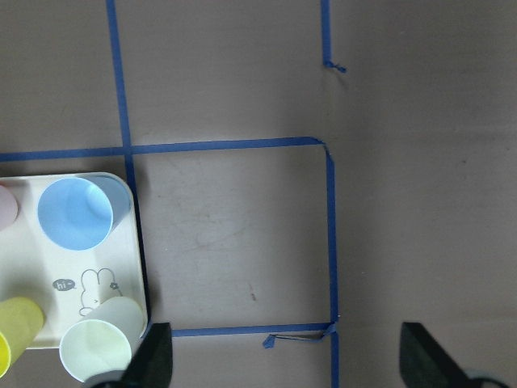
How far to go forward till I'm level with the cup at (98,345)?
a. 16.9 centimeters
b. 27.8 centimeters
b
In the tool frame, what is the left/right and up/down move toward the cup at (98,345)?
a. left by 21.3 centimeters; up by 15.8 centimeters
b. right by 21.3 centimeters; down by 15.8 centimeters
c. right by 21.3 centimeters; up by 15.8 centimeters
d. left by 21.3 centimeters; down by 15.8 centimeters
d
